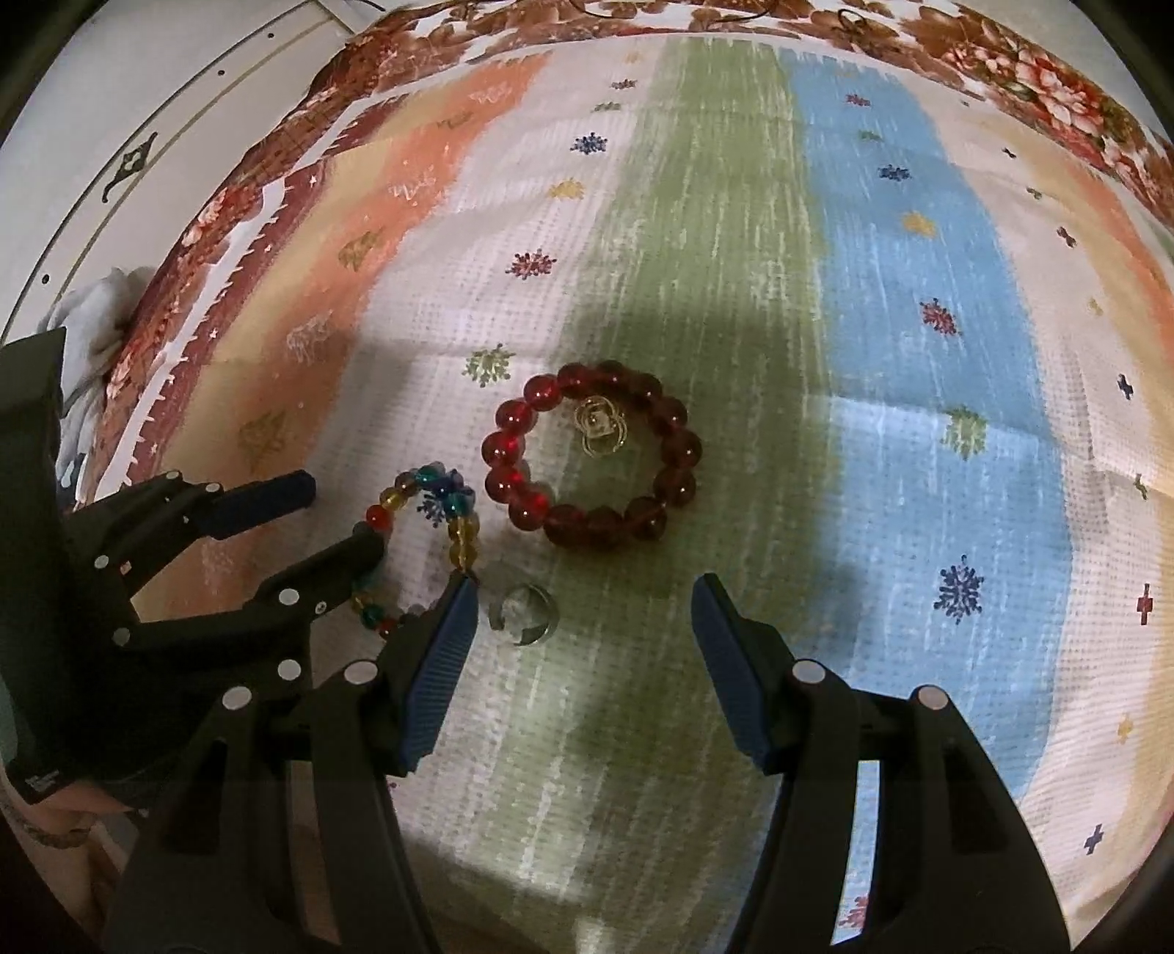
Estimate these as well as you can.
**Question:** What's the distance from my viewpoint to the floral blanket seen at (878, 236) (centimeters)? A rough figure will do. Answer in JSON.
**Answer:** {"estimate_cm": 16}

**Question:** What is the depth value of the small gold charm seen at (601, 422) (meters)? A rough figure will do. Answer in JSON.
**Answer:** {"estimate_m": 0.16}

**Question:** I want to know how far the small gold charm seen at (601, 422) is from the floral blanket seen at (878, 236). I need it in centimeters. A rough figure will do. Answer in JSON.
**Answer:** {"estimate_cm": 17}

